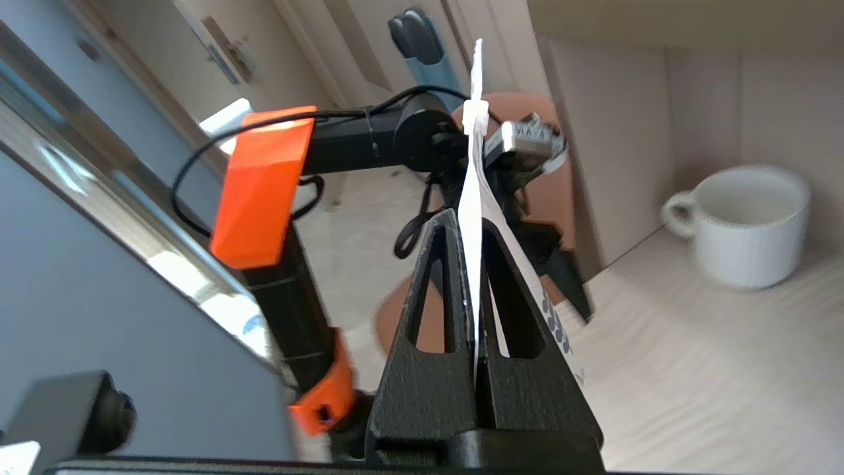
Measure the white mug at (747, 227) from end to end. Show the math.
Actual size ≈ 12.5 cm
Edge pixels: (719, 172), (776, 282)
Size in pixels = sqrt((776 - 719)^2 + (282 - 172)^2) = 124 px
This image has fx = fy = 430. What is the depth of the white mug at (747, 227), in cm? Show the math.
Distance from the camera = focal length * actual size / size in pixels = 430 * 12.5 / 124 = 43.3 cm
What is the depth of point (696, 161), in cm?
49.2
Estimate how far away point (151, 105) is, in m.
2.13
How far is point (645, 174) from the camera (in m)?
0.48
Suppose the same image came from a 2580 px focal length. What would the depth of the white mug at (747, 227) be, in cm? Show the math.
Distance from the camera = focal length * actual size / size in pixels = 2580 * 12.5 / 124 = 260.1 cm
